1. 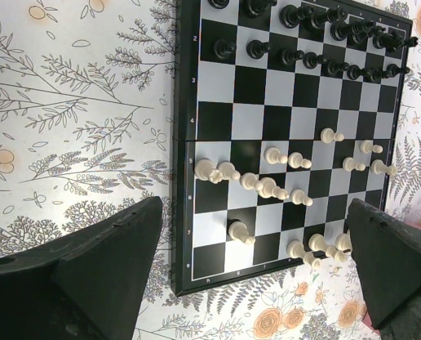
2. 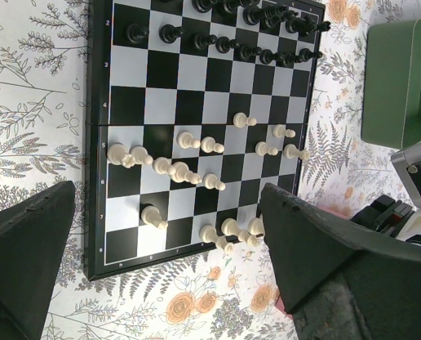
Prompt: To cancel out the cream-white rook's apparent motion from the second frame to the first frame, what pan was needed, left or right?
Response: right

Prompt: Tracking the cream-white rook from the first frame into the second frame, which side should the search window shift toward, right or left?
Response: left

